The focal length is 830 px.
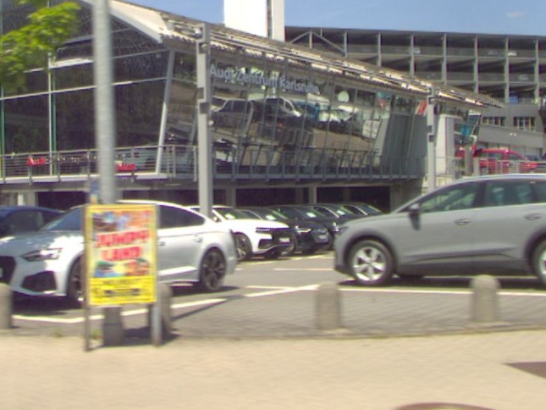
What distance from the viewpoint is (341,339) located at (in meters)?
8.09

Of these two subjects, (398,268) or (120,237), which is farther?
(398,268)

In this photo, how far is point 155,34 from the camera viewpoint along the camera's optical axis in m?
28.0

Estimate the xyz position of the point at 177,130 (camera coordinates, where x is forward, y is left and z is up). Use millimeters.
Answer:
(56994, 6634, 4886)

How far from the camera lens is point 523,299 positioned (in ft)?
38.3

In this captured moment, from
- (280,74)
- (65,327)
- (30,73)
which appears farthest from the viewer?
(280,74)

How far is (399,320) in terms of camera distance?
945cm

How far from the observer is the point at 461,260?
1303 centimetres

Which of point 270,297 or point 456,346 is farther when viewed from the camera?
point 270,297

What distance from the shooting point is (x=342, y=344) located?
793 cm

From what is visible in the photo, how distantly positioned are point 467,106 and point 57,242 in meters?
48.5

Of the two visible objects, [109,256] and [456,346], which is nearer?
[109,256]

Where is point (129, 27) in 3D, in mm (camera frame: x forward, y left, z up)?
(29675, 5187, 6196)

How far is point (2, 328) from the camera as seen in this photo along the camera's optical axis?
8040 millimetres

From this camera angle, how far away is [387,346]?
7882 mm

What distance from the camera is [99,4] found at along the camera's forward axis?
732cm

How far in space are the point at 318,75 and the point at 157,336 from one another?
102 ft

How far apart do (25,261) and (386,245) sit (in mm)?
6090

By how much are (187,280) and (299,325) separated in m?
3.74

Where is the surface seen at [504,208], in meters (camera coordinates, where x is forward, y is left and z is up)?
(12.84, -3.24, -0.04)

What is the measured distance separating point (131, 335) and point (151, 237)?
1.07 m

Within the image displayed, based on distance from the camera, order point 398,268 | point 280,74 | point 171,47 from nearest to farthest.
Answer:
point 398,268 < point 171,47 < point 280,74

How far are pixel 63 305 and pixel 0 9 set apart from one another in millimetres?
3872
